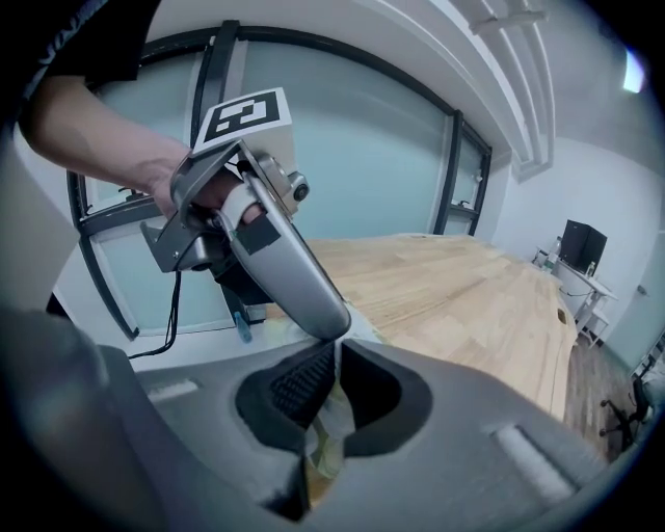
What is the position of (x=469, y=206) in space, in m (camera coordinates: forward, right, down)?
(1.541, 1.657, -0.671)

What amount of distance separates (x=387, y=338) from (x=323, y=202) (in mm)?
852

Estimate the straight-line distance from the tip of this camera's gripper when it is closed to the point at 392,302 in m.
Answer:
0.197

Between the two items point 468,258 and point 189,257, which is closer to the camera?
point 189,257

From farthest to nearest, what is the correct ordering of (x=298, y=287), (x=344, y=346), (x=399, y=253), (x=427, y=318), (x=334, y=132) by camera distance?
(x=334, y=132) → (x=399, y=253) → (x=427, y=318) → (x=298, y=287) → (x=344, y=346)

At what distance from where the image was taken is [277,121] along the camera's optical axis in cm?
8.9

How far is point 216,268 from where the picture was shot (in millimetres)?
132

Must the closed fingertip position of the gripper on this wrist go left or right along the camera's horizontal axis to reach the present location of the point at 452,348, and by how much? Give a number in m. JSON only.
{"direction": "right", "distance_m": 0.174}

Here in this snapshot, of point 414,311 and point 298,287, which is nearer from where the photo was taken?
point 298,287

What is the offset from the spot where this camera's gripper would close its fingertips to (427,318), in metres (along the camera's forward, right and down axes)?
(0.127, 0.162, 0.045)

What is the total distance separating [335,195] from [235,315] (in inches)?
36.09

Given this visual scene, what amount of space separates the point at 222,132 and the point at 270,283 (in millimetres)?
120

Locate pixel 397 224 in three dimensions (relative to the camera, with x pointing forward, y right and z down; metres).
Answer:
(1.224, 0.510, -0.291)

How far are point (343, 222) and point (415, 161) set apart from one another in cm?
77.0

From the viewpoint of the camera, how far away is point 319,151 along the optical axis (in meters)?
0.763

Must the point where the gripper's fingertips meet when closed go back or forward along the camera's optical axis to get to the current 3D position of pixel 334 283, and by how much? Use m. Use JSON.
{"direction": "forward", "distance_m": 0.209}

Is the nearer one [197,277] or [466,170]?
[197,277]

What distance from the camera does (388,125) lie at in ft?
2.700

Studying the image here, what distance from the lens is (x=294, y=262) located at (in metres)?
0.099

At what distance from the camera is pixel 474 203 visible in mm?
1645

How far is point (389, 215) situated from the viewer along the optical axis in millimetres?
1147

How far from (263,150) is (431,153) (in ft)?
5.014

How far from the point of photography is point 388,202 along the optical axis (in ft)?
3.568

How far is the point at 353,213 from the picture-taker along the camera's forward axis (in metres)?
1.018

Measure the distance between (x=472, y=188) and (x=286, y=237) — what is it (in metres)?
2.461

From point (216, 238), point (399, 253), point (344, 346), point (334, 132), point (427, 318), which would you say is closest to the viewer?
point (344, 346)

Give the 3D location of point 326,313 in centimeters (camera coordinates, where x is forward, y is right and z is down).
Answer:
(10.5, -0.6, 3.7)
